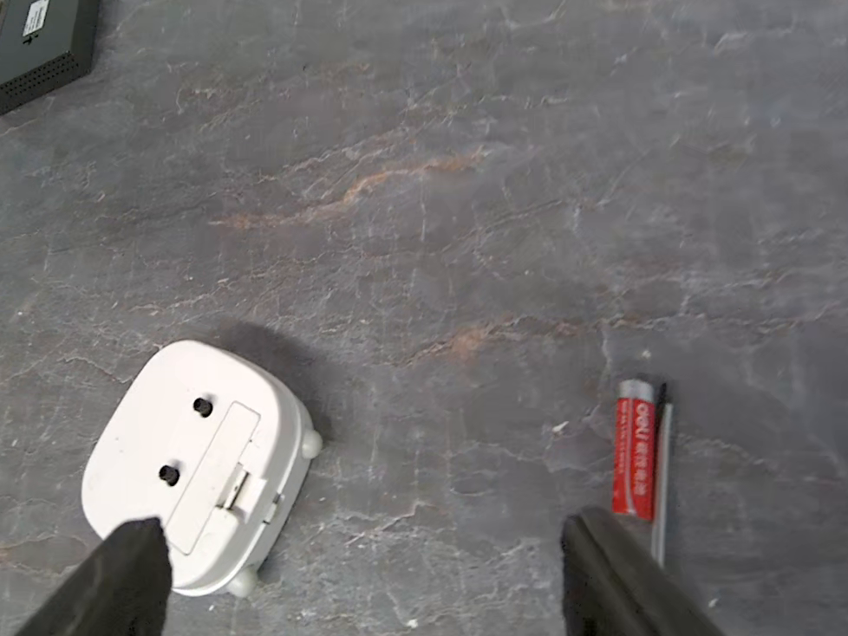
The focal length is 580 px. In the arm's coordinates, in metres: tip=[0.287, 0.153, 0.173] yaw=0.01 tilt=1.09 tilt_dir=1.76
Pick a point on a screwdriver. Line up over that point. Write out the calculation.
Screwdriver: pixel (661, 477)
Spot straight below the gripper: (503, 620)
Offset right in the picture ≈ 0.067 m
Offset up in the picture ≈ 0.043 m
Picture right, in the arm's axes = (cos(yaw), sin(yaw)) = (cos(0.01), sin(0.01)) = (1.000, 0.010)
Picture up, in the arm's axes = (-sin(yaw), cos(yaw)) = (-0.010, 1.000)
Move = offset right × picture right + offset up × picture up = 0.067 × (1.000, 0.010) + 0.043 × (-0.010, 1.000) = (0.067, 0.044) m
Target = tip + move = (0.287, 0.153) + (0.067, 0.044) = (0.354, 0.197) m
Distance to move = √(0.067² + 0.044²) = 0.080 m
Lined up to begin with (within 0.02 m)? 0.080 ≥ 0.02, so no
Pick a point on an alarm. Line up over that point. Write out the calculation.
Alarm: pixel (190, 468)
Spot straight below the gripper: (503, 620)
Offset right in the picture ≈ -0.125 m
Offset up in the picture ≈ 0.052 m
Picture right, in the arm's axes = (cos(yaw), sin(yaw)) = (cos(0.01), sin(0.01)) = (1.000, 0.010)
Picture up, in the arm's axes = (-sin(yaw), cos(yaw)) = (-0.010, 1.000)
Move = offset right × picture right + offset up × picture up = -0.125 × (1.000, 0.010) + 0.052 × (-0.010, 1.000) = (-0.126, 0.051) m
Target = tip + move = (0.287, 0.153) + (-0.126, 0.051) = (0.161, 0.204) m
Distance to move = √((-0.126)² + 0.051²) = 0.136 m
Lined up to begin with (within 0.02 m)? 0.136 ≥ 0.02, so no
